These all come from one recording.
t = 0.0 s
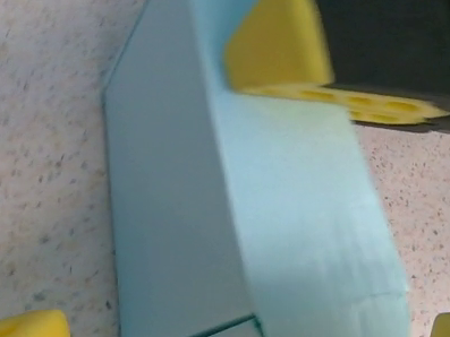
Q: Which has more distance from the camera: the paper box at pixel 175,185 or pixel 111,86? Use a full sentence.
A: Measured from the camera, the farther of pixel 111,86 and the paper box at pixel 175,185 is pixel 111,86.
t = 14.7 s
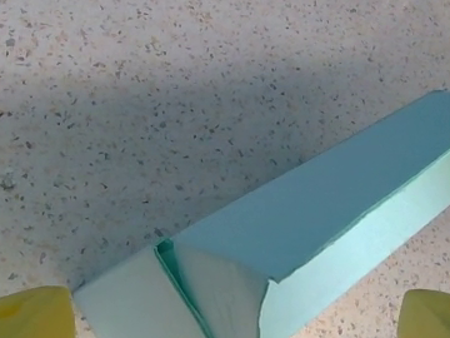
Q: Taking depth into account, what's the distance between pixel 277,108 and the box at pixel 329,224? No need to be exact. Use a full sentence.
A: Measured in 3D, the distance from pixel 277,108 to the box at pixel 329,224 is 7 inches.
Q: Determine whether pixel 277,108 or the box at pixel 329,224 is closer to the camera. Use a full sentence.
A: From the camera's viewpoint, the closer of pixel 277,108 and the box at pixel 329,224 is the box at pixel 329,224.
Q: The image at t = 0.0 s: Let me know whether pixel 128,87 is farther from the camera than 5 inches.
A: yes
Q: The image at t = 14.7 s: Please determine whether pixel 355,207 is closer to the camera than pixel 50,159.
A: yes
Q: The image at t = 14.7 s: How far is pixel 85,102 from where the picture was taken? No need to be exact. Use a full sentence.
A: From the lens, pixel 85,102 is about 10 inches away.
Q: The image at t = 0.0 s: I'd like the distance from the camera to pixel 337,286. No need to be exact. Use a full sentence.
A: The camera is separated from pixel 337,286 by 4 inches.
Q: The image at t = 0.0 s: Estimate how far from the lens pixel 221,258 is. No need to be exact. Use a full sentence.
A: Pixel 221,258 has a depth from the camera of 5 inches.
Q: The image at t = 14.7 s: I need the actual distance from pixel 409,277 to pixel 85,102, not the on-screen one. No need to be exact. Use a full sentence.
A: Pixel 409,277 and pixel 85,102 are 9 inches apart.
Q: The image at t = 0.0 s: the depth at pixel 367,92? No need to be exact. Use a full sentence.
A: The camera sees pixel 367,92 at a depth of 4 inches.
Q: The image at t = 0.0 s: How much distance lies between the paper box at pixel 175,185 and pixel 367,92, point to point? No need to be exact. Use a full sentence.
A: The distance of the paper box at pixel 175,185 from pixel 367,92 is about 3 inches.
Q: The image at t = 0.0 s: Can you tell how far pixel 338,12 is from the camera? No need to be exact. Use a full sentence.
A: The camera is separated from pixel 338,12 by 4 inches.
